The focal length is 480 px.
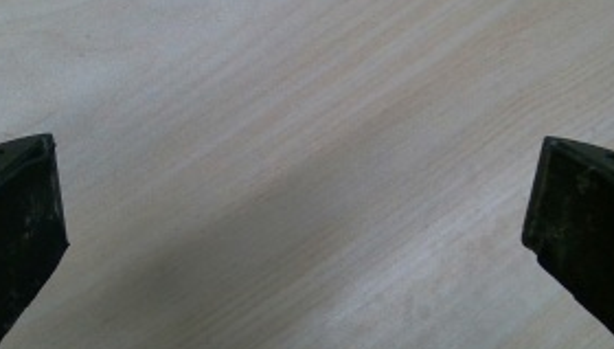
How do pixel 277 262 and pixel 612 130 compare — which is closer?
pixel 277 262

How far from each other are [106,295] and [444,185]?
0.340 feet

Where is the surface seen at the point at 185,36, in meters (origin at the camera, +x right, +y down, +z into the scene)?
(-0.036, -0.041, 0.137)

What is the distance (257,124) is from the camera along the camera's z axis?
0.457 feet

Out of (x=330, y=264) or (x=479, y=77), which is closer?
(x=330, y=264)

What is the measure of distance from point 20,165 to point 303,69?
9.1 centimetres

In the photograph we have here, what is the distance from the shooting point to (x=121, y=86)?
0.130m

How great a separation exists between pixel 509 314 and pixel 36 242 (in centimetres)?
13.4

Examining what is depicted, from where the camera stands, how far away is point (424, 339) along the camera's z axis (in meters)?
0.144

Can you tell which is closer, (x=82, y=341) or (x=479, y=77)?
(x=82, y=341)

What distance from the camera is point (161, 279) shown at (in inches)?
4.98

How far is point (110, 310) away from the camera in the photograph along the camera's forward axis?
0.400 feet

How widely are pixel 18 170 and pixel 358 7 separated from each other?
11.6 cm

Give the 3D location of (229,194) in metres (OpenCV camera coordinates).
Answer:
(-0.022, 0.006, 0.134)

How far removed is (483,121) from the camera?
0.524 ft

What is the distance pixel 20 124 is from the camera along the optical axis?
12.2 centimetres

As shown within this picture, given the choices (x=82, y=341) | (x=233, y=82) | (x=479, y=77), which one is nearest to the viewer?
(x=82, y=341)

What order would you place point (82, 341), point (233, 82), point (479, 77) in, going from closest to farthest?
point (82, 341) < point (233, 82) < point (479, 77)

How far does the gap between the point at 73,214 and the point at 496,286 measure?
0.126 metres

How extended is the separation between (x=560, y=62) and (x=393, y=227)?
0.282 ft

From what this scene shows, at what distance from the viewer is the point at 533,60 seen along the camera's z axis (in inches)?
6.64

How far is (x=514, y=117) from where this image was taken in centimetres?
16.3

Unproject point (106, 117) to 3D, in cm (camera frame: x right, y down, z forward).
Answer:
(-5.6, -1.6, 12.8)
